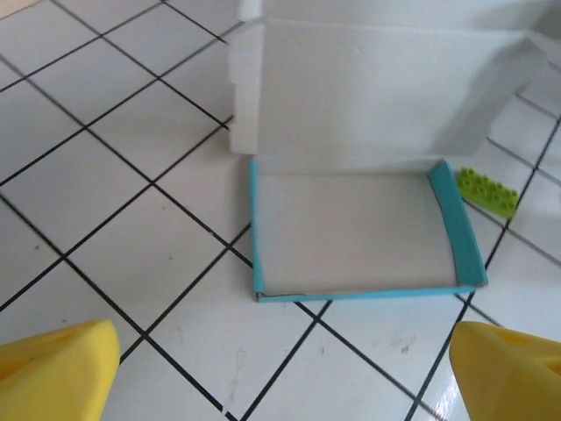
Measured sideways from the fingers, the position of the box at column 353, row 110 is 6.0 centimeters to the right.
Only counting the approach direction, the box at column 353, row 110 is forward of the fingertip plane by 23.2 centimeters.
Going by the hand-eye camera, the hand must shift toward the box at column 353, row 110 up.
